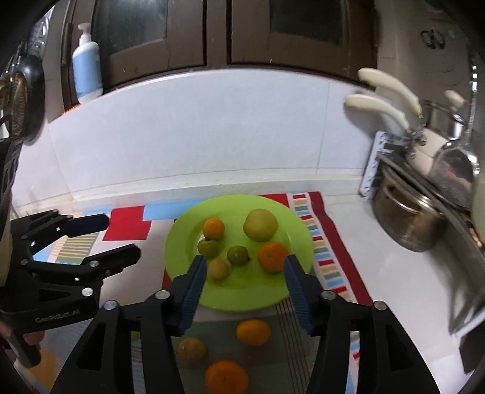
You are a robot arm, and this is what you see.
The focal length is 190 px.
Query: Could you tell me the width of the yellow-green pear? (in centimeters) Roughly is fine. Just the number.
Result: 5
Query: I need to know which of the green fruit and the yellow-green pear is farther from the camera.
Result: yellow-green pear
Query: Can you measure the green plate seen at (x=181, y=239) to the green fruit seen at (x=191, y=348)? (in centimeters) Roughly is fine. Just the number.
Result: 17
